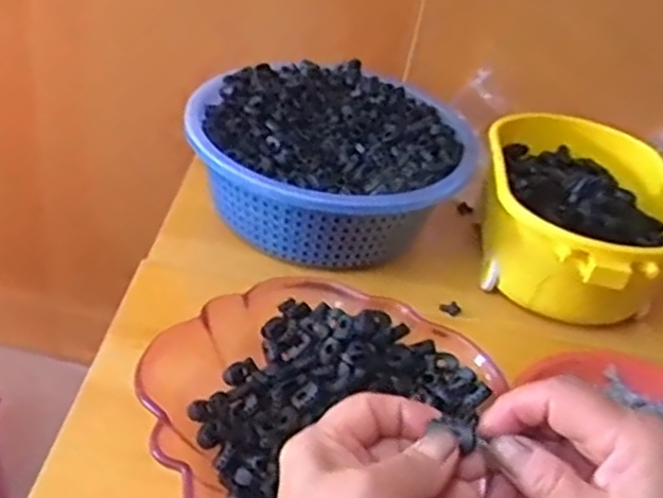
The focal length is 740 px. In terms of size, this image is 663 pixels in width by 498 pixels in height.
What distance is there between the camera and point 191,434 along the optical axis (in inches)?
19.95

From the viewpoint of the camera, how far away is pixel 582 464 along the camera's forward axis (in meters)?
0.35

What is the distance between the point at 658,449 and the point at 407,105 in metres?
0.50

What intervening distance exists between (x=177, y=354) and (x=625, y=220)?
1.322 ft

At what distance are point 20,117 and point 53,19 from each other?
14.5 centimetres

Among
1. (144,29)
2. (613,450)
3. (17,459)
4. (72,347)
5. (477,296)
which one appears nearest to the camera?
(613,450)

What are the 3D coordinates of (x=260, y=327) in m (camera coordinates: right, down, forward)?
(-0.057, 0.062, 0.580)

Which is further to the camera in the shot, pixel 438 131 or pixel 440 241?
pixel 440 241

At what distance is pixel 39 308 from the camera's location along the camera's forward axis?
3.511 ft

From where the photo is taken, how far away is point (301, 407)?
529mm

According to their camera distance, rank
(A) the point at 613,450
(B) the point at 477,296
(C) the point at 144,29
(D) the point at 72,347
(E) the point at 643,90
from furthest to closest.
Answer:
1. (E) the point at 643,90
2. (D) the point at 72,347
3. (C) the point at 144,29
4. (B) the point at 477,296
5. (A) the point at 613,450

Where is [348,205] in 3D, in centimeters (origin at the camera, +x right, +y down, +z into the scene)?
(1.2, -3.6, 61.7)

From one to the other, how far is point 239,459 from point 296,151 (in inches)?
12.29

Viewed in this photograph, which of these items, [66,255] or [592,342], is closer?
[592,342]

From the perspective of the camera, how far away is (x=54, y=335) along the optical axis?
1094 mm

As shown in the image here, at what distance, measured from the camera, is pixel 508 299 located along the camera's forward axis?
28.01 inches

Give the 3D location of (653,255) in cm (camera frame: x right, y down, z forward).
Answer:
(24.4, 0.5, 61.5)

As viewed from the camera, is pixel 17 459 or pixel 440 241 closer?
pixel 440 241

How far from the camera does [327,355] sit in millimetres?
566

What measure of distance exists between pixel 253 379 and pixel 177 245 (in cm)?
19.8

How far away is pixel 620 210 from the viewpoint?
2.220 feet

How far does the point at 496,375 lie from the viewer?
1.804 ft

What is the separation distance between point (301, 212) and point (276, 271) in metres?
0.08
